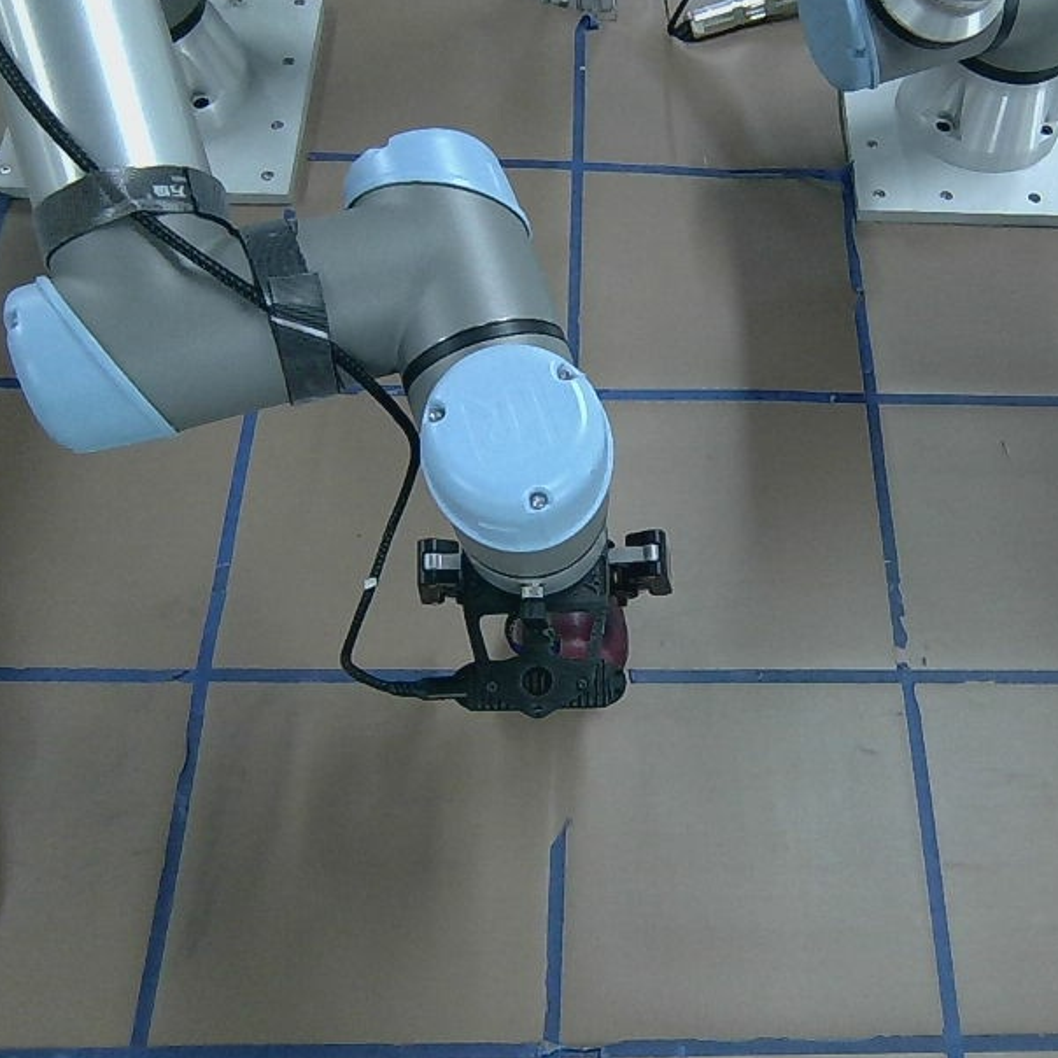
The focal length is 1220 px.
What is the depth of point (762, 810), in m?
0.81
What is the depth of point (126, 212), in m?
0.50
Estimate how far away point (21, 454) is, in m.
0.92
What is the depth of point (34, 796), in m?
0.80
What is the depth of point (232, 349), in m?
0.51
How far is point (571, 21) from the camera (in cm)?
117.2
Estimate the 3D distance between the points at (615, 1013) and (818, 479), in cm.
41.2
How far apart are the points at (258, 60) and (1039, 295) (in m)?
0.73
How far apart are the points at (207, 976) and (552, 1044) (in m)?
0.21
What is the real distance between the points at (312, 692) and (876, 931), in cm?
40.7
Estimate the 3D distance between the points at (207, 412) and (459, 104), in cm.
68.4
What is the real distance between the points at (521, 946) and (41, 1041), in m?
0.28
